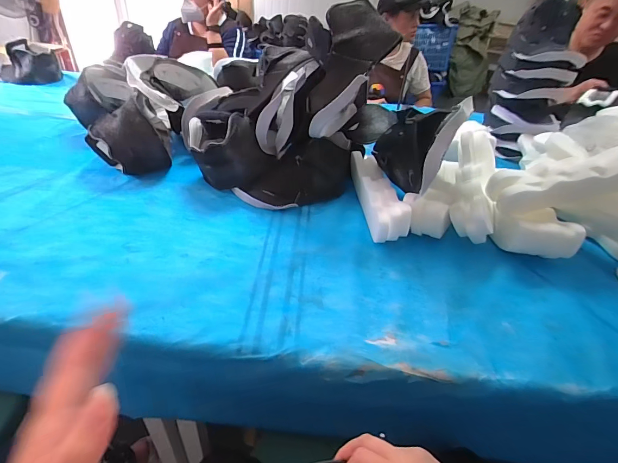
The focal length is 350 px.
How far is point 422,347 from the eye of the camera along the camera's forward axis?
1.664 ft

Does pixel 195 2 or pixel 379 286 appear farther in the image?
pixel 195 2

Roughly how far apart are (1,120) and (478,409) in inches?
54.11

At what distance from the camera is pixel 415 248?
689mm

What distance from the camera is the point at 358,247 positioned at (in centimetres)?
67.6

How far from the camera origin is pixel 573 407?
1.642 feet

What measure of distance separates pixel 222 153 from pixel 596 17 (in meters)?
1.333

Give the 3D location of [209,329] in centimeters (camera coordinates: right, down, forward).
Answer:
(-14.6, 14.3, 50.6)

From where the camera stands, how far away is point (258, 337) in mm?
504

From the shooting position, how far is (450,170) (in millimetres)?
756

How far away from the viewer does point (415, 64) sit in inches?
60.75

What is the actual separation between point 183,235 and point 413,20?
1351mm

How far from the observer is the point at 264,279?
59.2cm

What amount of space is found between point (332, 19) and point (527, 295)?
1.932 feet

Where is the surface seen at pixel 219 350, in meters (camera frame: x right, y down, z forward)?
(-0.127, 0.168, 0.490)

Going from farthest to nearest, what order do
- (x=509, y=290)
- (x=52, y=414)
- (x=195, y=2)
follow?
1. (x=195, y=2)
2. (x=509, y=290)
3. (x=52, y=414)

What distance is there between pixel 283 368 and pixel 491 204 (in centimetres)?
47.2

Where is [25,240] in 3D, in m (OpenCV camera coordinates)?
(-0.505, 0.015, 0.601)

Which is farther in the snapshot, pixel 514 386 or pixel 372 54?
pixel 372 54

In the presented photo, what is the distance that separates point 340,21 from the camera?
62.8 centimetres

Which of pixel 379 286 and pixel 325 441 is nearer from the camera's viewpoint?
pixel 379 286

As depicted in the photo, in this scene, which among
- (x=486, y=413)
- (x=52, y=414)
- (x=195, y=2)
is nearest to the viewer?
(x=52, y=414)

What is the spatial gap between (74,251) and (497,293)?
2.390ft
